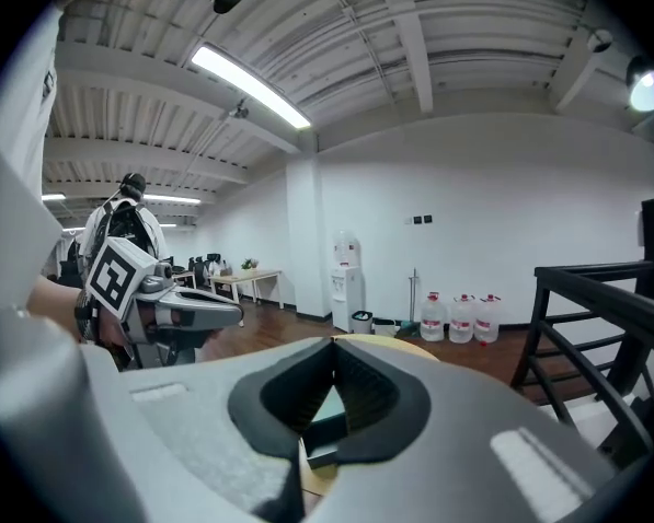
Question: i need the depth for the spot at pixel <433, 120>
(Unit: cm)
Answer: Around 132.0 centimetres

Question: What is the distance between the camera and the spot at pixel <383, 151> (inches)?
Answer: Around 67.8 inches

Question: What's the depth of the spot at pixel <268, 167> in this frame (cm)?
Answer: Around 277.1 centimetres

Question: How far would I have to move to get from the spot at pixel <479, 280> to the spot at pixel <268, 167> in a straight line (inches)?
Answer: Around 143.5 inches

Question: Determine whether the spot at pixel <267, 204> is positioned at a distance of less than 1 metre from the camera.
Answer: No

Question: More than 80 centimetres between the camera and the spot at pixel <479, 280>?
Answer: Yes

